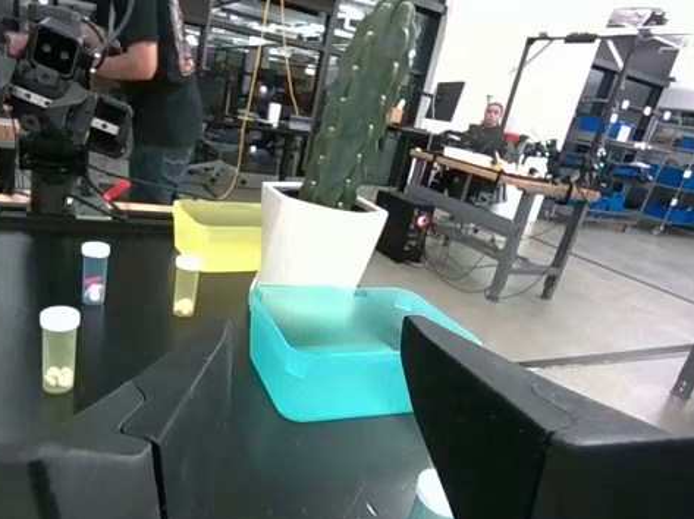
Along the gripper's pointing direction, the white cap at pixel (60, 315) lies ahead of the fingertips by 209 millimetres.
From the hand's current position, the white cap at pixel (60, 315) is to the left.
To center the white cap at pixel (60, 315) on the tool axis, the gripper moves 168 millimetres left and 101 millimetres down.
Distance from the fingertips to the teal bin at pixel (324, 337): 380 millimetres.
